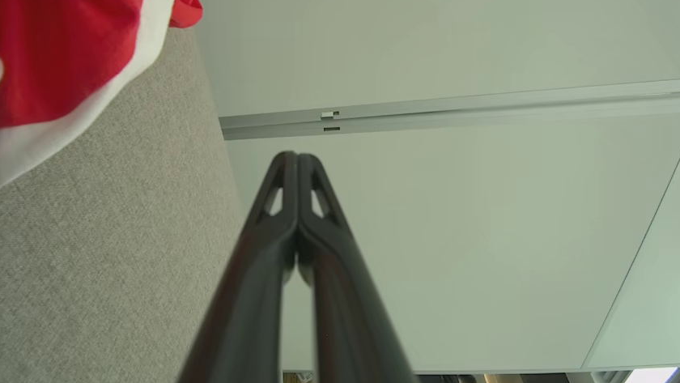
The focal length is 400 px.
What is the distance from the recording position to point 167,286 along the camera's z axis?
0.262 m

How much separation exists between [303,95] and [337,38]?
131 millimetres

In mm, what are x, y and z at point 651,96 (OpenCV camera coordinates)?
(542, -167, 734)

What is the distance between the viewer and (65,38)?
3.81 inches

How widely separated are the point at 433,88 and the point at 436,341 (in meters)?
0.782

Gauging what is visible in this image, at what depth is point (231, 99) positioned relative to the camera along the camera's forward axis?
731 millimetres

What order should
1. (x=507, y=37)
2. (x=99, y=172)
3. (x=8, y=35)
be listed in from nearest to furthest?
(x=8, y=35) < (x=99, y=172) < (x=507, y=37)

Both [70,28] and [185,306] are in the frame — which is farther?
[185,306]

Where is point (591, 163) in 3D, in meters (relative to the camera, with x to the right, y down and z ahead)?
(0.486, -0.056, 0.827)

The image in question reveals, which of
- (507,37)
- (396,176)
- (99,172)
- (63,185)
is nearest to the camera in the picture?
(63,185)

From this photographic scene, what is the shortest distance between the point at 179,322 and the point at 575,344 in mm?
1213

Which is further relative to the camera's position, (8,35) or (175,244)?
(175,244)

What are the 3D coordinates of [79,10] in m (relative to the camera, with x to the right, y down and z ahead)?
(-0.071, -0.049, 0.094)

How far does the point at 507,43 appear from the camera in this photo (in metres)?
0.657

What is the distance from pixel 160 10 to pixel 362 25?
1.822 feet

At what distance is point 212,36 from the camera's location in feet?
2.079

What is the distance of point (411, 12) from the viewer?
614mm

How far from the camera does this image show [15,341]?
0.458 feet

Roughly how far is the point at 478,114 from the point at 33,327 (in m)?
0.745

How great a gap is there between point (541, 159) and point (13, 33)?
0.872 m

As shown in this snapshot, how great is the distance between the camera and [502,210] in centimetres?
89.9

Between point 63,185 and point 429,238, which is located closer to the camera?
point 63,185

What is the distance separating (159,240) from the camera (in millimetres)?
251
